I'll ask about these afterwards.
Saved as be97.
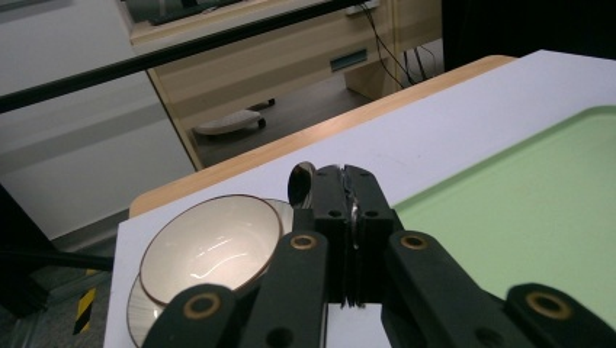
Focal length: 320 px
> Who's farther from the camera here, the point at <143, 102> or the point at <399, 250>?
point at <143, 102>
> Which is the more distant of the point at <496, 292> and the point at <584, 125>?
point at <584, 125>
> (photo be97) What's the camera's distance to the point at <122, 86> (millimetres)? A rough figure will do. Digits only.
1199
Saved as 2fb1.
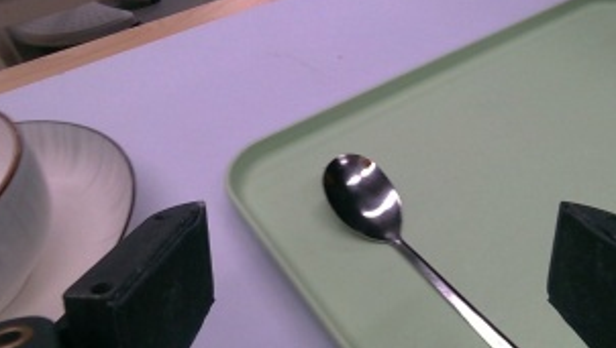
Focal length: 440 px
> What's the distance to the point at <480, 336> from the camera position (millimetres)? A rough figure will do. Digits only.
173
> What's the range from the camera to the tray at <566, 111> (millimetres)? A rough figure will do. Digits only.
273
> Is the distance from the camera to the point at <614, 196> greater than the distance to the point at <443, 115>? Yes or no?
No
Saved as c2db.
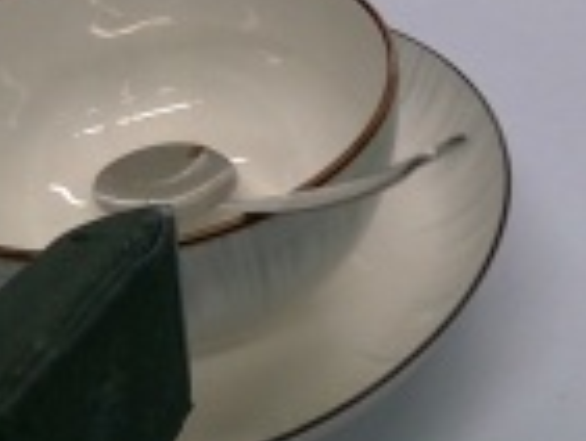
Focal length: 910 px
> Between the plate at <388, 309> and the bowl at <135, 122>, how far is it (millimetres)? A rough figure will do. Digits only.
85
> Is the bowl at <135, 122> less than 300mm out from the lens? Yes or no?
Yes
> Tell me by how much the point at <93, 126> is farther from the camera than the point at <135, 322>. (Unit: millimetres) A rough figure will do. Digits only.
161
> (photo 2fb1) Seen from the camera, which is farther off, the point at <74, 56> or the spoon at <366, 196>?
point at <74, 56>
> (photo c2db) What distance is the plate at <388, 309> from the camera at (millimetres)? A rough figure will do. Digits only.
234
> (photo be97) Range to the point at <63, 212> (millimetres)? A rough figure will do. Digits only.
1304
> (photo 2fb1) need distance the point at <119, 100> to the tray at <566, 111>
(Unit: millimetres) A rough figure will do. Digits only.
308
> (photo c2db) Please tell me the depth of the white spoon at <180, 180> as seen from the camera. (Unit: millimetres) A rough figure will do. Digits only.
240
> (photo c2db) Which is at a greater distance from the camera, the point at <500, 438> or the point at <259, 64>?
point at <259, 64>
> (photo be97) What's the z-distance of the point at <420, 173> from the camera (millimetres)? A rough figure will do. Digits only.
381
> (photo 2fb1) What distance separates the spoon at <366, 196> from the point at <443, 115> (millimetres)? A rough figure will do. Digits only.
98
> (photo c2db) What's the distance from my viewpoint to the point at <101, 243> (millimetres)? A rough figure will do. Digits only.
92
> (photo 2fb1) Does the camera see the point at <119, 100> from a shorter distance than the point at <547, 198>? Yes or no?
No
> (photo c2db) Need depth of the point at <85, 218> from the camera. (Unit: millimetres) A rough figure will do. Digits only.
243
